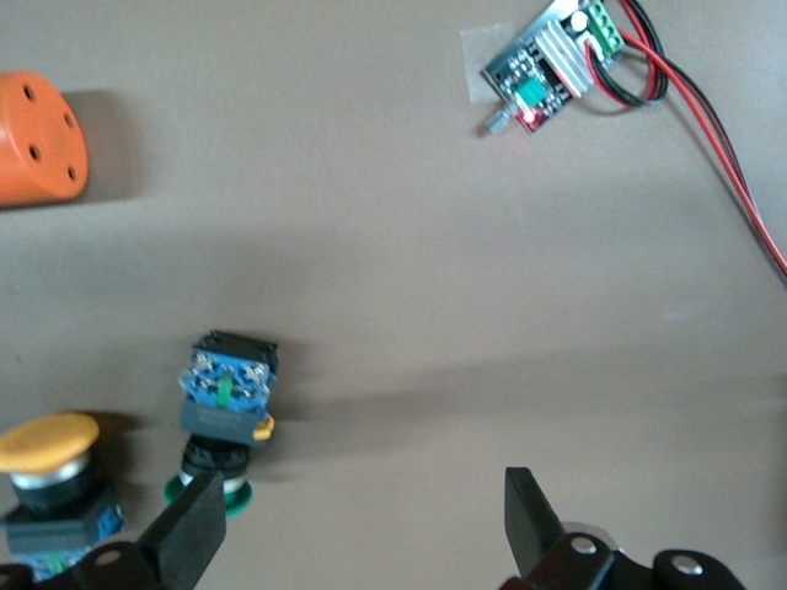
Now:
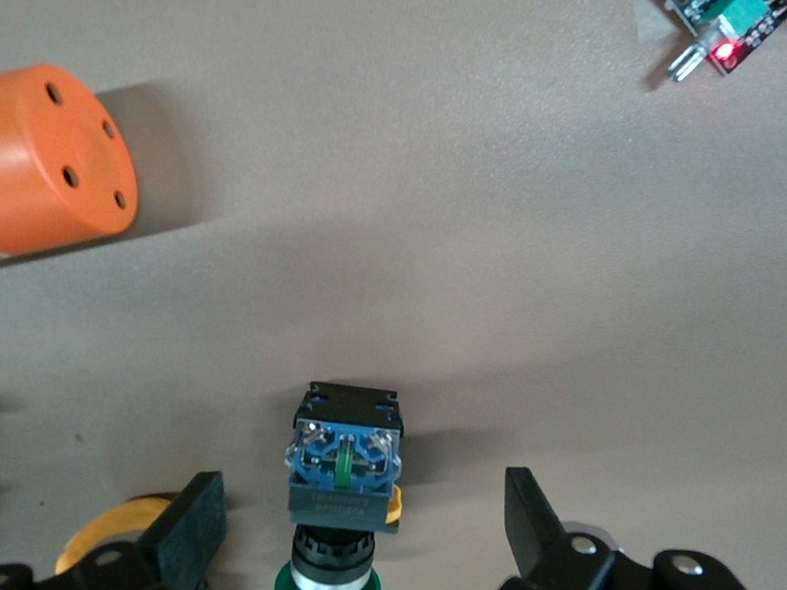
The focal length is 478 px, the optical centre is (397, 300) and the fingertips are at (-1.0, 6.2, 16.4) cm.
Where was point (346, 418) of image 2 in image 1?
[228, 352]
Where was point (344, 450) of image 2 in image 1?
[226, 378]
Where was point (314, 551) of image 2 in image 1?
[197, 455]
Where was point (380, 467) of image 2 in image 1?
[253, 394]
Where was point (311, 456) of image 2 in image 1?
[200, 380]
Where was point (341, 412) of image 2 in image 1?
[226, 348]
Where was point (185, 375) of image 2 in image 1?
[111, 315]
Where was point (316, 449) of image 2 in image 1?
[205, 375]
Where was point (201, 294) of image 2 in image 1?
[131, 252]
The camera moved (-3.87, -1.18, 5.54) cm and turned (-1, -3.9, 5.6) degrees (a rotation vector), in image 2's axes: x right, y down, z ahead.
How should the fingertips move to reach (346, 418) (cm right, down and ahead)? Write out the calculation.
In image 1: (228, 352)
Lens distortion: small
Corrected for the turn = (228, 352) rotated by (1, 3.9, -5.6) degrees = (269, 357)
Disparity in x = 269 − 346 = -77 px
Pixels from centre = 269 − 397 = -128 px
Depth = (focal length × move right − pixels from centre × move ahead) / disparity = (478 × (-3.87) − (-128) × 5.54) / (-77) = (-1849.86 − (-709.12)) / (-77) = -1140.74 / (-77) = 14.8 cm
Right of the camera = (x − centre x) × depth / focal length = (346 − 397) × 14.8 / 478 = -1.6 cm
Down from the camera = (y − centre y) × depth / focal length = (418 − 300) × 14.8 / 478 = 3.7 cm
From the fingertips = (right, down, depth) − fingertips = (-1.6, 3.7, 14.8) − (-1.0, 6.2, 16.4) = (-0.6, -2.5, -1.6) cm
Between the fingers? no
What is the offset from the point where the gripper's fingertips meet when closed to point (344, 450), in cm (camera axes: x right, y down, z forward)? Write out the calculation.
In image 1: (226, 378)
Lens distortion: small
Corrected for the turn = (226, 378) rotated by (1, 3.9, -5.6) degrees = (270, 382)
Disparity in x = 270 − 344 = -74 px
Pixels from centre = 270 − 397 = -127 px
Depth = (focal length × move right − pixels from centre × move ahead) / disparity = (478 × (-3.87) − (-127) × 5.54) / (-74) = (-1849.86 − (-703.58)) / (-74) = -1146.28 / (-74) = 15.5 cm
Right of the camera = (x − centre x) × depth / focal length = (344 − 397) × 15.5 / 478 = -1.7 cm
Down from the camera = (y − centre y) × depth / focal length = (450 − 300) × 15.5 / 478 = 4.9 cm
From the fingertips = (right, down, depth) − fingertips = (-1.7, 4.9, 15.5) − (-1.0, 6.2, 16.4) = (-0.7, -1.3, -0.9) cm
Between the fingers? maybe
